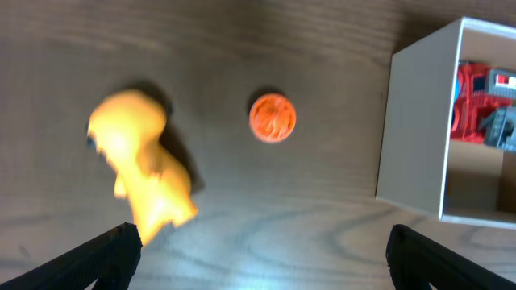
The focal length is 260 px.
- Tell me whether the jaws would still fall short of the orange toy near (272, 111) once pushed 14 centimetres along their axis.
- Yes
- Is the orange toy near (272, 111) right of the gripper or left of it?
- Right
